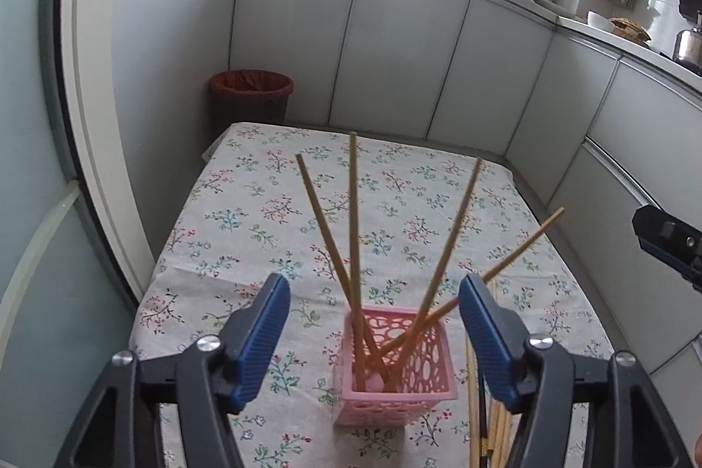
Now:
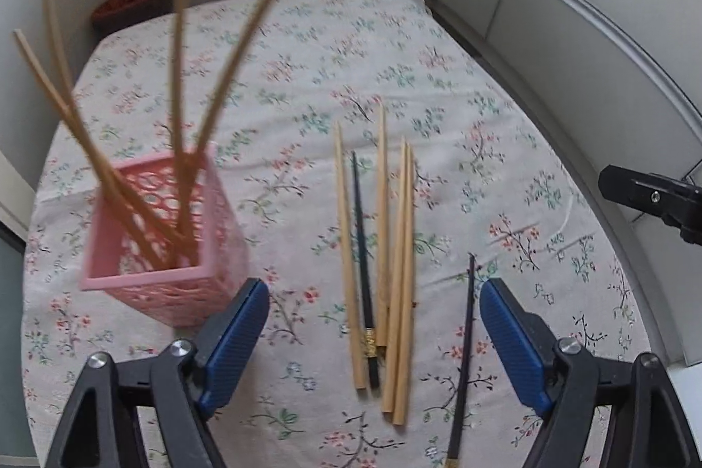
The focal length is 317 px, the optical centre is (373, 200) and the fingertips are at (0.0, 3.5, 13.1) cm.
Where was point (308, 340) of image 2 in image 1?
[442, 444]
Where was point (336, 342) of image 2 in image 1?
[460, 446]
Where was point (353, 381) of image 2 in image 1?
out of view
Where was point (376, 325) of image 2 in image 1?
[487, 436]
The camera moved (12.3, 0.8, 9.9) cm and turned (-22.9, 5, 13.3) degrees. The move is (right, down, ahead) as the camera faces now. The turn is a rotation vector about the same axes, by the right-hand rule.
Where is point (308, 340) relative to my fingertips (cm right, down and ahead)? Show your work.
In image 1: (442, 444)
Lens distortion: too large to triangulate
Estimated depth ~ 19.4 cm
Right of the camera ~ -4.4 cm
Down from the camera ~ 9.4 cm
Offset = (right, down, depth) - fingertips = (-4.4, 9.4, 19.4) - (0.0, 3.5, 13.1) = (-4.4, 5.9, 6.3) cm
Between the fingers? no
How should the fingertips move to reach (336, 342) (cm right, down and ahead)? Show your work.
In image 1: (460, 446)
Lens distortion: too large to triangulate
Estimated depth ~ 19.6 cm
Right of the camera ~ -2.5 cm
Down from the camera ~ 9.6 cm
Offset = (right, down, depth) - fingertips = (-2.5, 9.6, 19.6) - (0.0, 3.5, 13.1) = (-2.5, 6.1, 6.5) cm
Between the fingers? no
